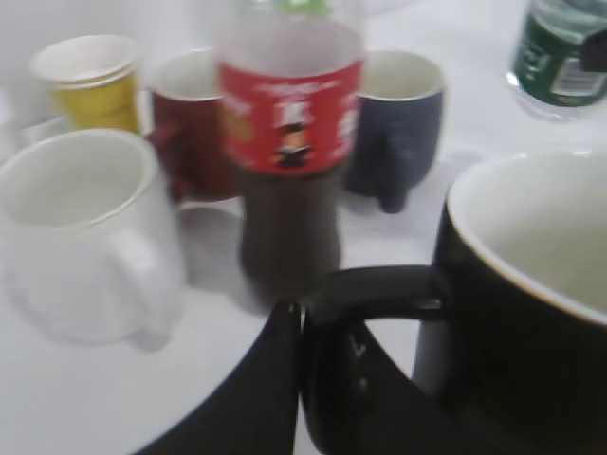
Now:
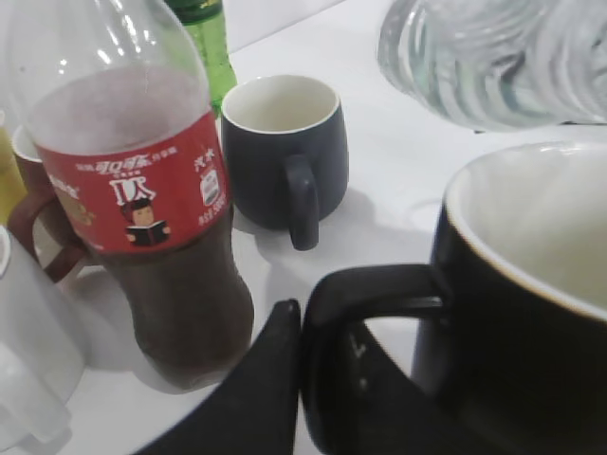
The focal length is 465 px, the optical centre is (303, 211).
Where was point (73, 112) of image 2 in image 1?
[260, 38]
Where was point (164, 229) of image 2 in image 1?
[304, 156]
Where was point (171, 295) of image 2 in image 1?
[290, 220]
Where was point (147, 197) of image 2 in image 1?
[303, 123]
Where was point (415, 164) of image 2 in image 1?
[499, 154]
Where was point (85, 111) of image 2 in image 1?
[271, 39]
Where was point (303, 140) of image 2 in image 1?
[406, 110]
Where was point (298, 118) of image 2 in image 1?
[395, 92]
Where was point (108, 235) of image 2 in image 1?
[260, 153]
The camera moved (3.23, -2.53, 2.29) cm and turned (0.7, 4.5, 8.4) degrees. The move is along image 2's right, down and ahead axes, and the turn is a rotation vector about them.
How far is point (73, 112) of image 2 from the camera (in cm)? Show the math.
Same point in image 1: (260, 38)
Lens distortion: small
Without the rotation = (260, 38) rotated by (-0.7, -4.5, -8.4) degrees = (198, 53)
Parallax in x = 198 - 73 = 125 px
Pixels from centre = 198 - 303 = -105 px
Depth = (focal length * move right - pixels from centre * move ahead) / parallax = (465 * 3.23 - (-105) * 2.29) / 125 = (1501.95 - (-240.45)) / 125 = 1742.4 / 125 = 13.9 cm
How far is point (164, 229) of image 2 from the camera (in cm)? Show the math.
Same point in image 1: (304, 156)
Lens distortion: small
Without the rotation = (304, 156) rotated by (-0.7, -4.5, -8.4) degrees = (260, 165)
Parallax in x = 260 - 164 = 96 px
Pixels from centre = 260 - 303 = -43 px
Depth = (focal length * move right - pixels from centre * move ahead) / parallax = (465 * 3.23 - (-43) * 2.29) / 96 = (1501.95 - (-98.47)) / 96 = 1600.42 / 96 = 16.7 cm
